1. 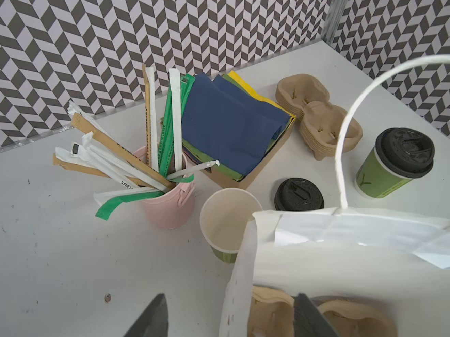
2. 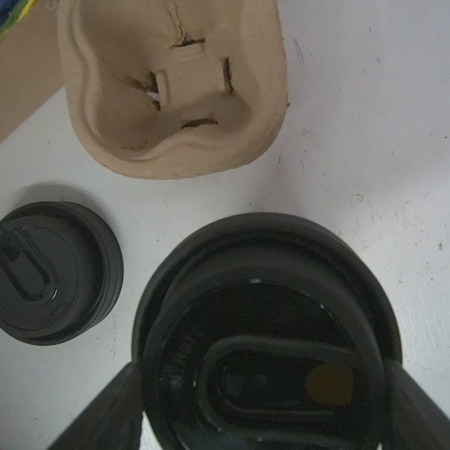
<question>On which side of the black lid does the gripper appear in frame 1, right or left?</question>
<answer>left</answer>
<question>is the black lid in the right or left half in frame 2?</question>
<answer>left</answer>
